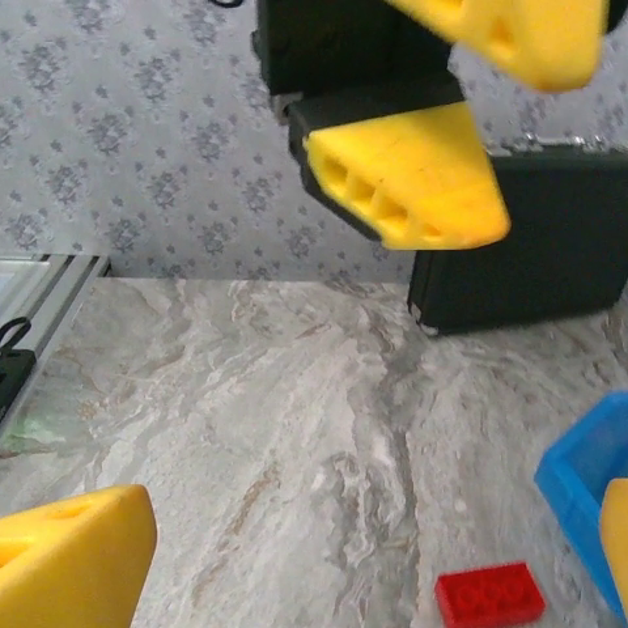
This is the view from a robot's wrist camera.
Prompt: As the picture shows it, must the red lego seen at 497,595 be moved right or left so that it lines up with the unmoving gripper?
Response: Left.

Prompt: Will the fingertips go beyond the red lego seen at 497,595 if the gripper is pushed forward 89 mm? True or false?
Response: False.

